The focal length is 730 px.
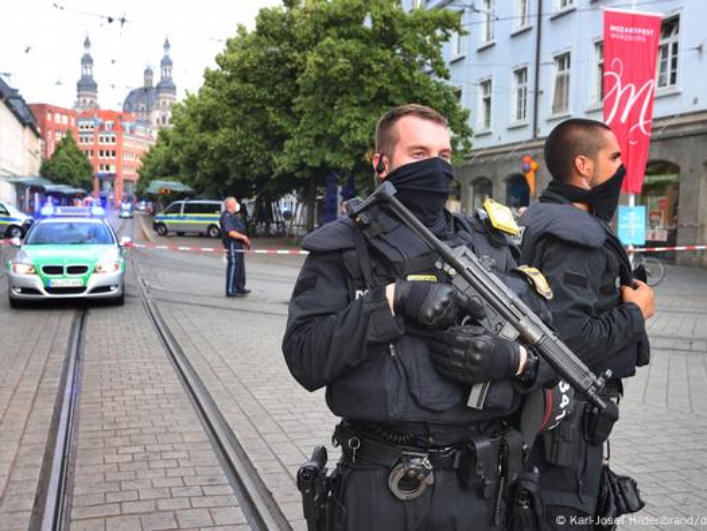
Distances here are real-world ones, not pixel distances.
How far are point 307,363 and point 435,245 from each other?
0.47 metres

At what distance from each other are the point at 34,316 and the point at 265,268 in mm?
9806

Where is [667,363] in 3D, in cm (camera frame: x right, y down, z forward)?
(345, 107, 803)

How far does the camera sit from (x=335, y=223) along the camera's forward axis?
212 centimetres

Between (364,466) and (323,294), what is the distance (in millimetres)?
493

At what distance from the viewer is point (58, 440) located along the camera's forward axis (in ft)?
16.6

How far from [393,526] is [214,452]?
3.24m

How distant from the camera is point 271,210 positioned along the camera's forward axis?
43.9 m

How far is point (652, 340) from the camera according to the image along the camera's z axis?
948cm

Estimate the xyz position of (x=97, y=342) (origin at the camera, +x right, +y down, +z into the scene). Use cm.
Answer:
(-310, 94, 875)

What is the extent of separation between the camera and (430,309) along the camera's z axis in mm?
1777

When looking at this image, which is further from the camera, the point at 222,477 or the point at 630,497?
the point at 222,477

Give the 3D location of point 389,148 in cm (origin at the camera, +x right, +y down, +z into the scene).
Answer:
(11, -35, 218)

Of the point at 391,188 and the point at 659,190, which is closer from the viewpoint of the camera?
the point at 391,188

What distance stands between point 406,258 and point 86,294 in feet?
33.4

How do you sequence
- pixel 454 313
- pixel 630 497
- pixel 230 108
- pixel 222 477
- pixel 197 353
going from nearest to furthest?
pixel 454 313 < pixel 630 497 < pixel 222 477 < pixel 197 353 < pixel 230 108

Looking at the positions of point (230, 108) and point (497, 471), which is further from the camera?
point (230, 108)

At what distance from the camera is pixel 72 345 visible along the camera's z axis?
335 inches

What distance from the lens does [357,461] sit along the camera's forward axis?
2.05 m

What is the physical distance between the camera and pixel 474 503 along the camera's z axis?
1993mm

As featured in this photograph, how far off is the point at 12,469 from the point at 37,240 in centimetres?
856

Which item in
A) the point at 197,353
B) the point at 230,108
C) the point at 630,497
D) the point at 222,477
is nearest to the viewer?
the point at 630,497

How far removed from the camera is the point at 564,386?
222cm
